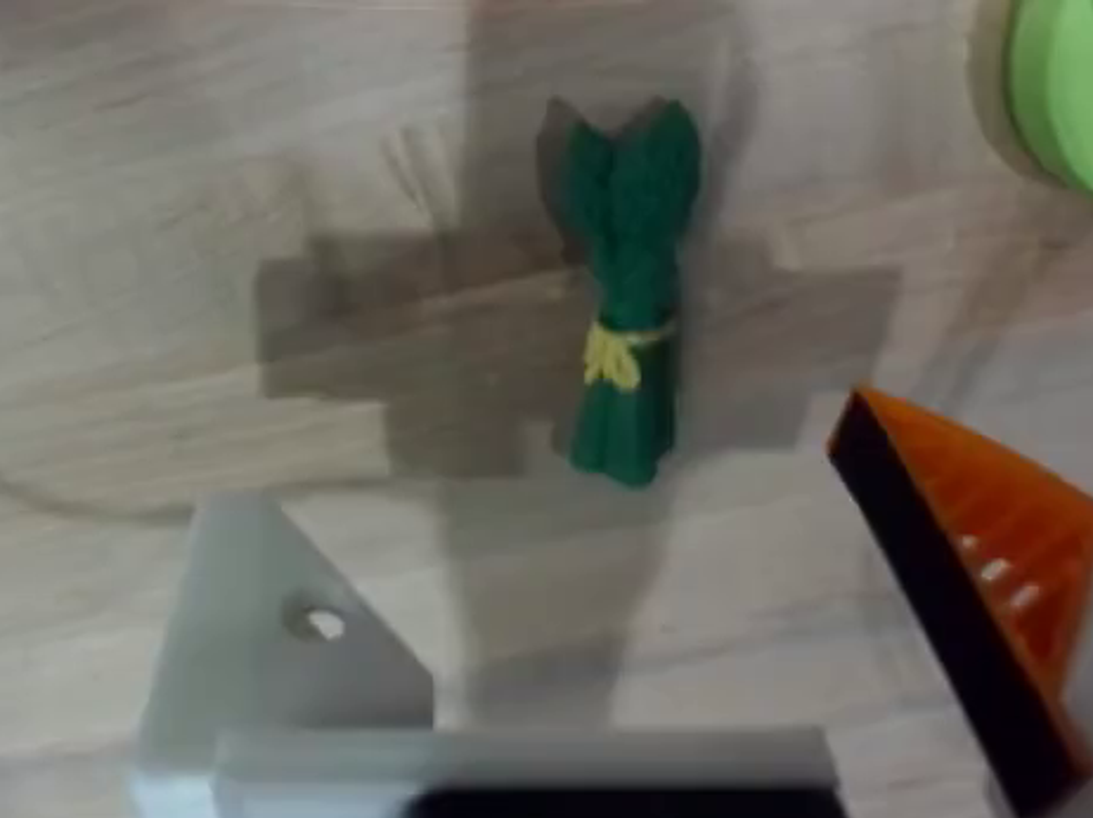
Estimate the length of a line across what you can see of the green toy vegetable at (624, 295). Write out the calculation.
Real size: about 9.5 cm
Endpoints: (624, 126), (624, 483)
Size in pixels = 483 - 126 = 357 px
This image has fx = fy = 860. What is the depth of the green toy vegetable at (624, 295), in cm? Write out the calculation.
Distance = focal length * real size / size in pixels = 860 * 9.5 / 357 = 22.9 cm
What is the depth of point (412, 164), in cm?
22.6
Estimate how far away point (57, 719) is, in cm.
27.6
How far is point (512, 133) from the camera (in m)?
0.225
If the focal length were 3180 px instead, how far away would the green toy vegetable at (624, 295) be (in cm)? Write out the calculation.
Distance = focal length * real size / size in pixels = 3180 * 9.5 / 357 = 84.6 cm
